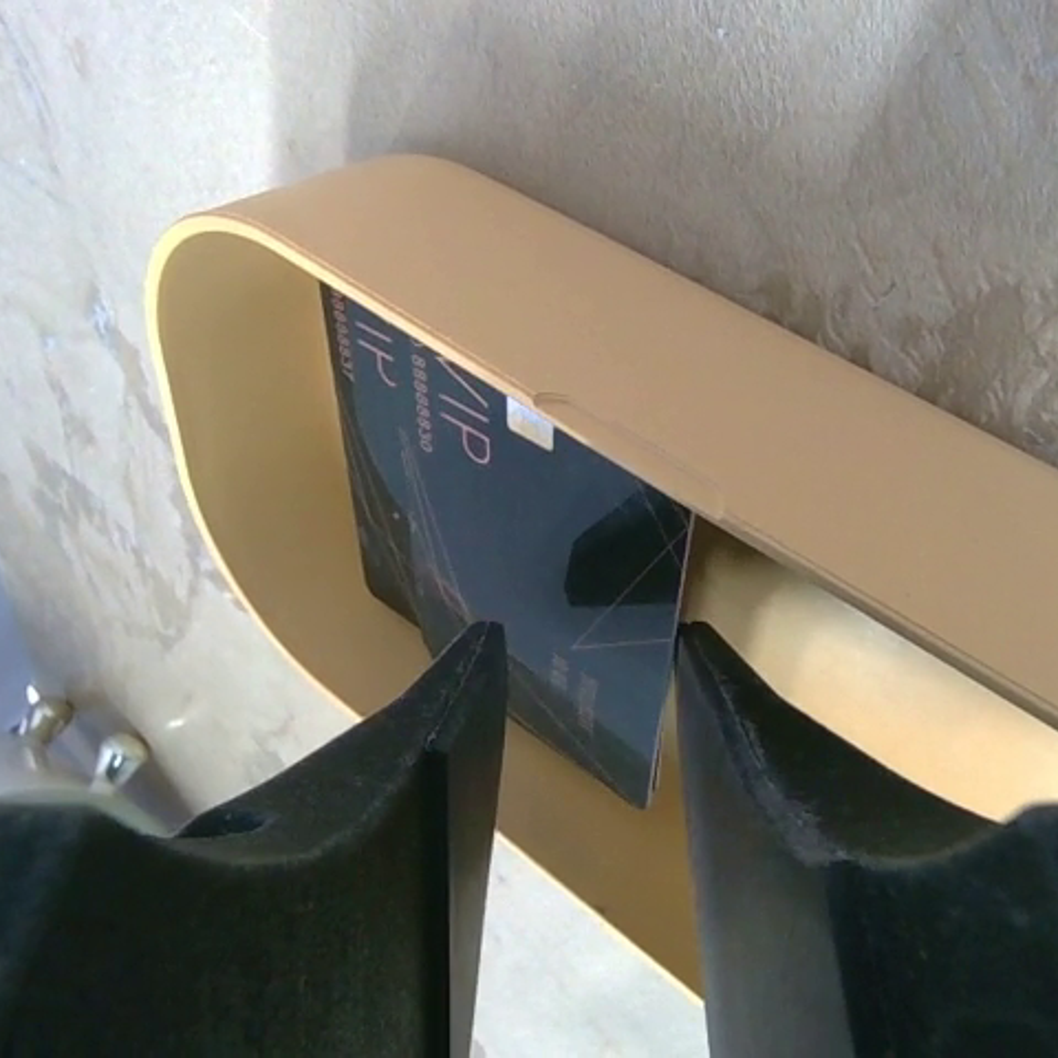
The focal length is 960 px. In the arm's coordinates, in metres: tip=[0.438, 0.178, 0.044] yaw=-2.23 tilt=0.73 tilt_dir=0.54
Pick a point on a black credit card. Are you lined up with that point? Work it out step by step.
Black credit card: pixel (521, 538)
Spot straight below the gripper: (612, 623)
Gap right in the picture ≈ -0.018 m
Gap up in the picture ≈ 0.009 m
Picture right, in the arm's axes = (cos(yaw), sin(yaw)) = (cos(-2.23), sin(-2.23)) = (-0.612, -0.790)
Picture up, in the arm's axes = (-sin(yaw), cos(yaw)) = (0.790, -0.612)
Move = gap right * picture right + gap up * picture up = -0.018 * (-0.612, -0.790) + 0.009 * (0.790, -0.612) = (0.018, 0.009) m
Goal = tip + move = (0.438, 0.178) + (0.018, 0.009) = (0.456, 0.187) m
Length of the move = sqrt(0.018^2 + 0.009^2) = 0.02012 m
Lined up (within 0.02 m)? 0.02012 >= 0.02, so no
